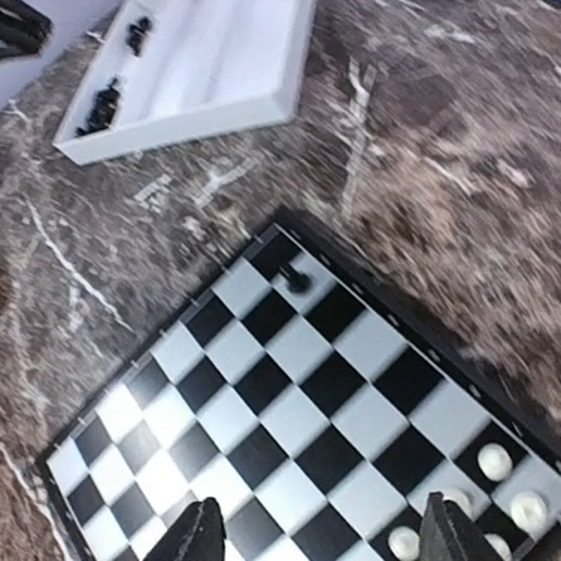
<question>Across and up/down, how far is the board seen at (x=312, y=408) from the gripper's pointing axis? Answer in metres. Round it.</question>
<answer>Left 0.01 metres, then down 0.11 metres.</answer>
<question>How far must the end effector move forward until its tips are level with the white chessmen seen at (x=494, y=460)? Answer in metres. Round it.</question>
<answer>0.11 metres.</answer>
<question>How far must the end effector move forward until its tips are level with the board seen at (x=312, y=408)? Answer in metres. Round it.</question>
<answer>0.17 metres.</answer>
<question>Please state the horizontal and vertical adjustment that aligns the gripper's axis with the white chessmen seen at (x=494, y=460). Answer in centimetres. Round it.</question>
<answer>Right 9 centimetres, then down 11 centimetres.</answer>
